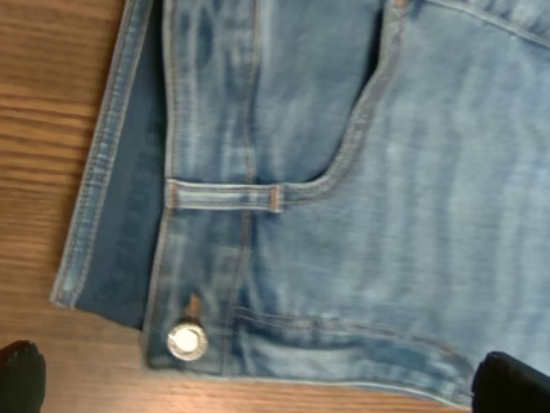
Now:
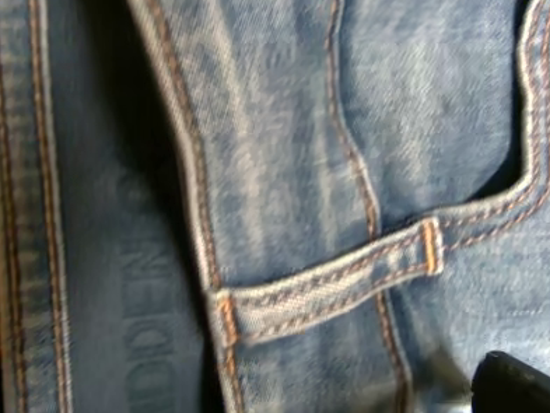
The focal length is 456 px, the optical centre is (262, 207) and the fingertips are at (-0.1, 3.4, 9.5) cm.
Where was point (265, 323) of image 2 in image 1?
[186, 199]
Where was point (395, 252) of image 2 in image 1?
[255, 193]
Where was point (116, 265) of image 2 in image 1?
[134, 161]
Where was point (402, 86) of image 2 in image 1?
[279, 123]
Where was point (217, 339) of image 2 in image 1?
[165, 201]
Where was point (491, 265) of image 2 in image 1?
[306, 218]
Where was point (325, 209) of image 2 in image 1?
[224, 161]
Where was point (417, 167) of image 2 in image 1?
[277, 160]
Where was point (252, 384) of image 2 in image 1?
[174, 225]
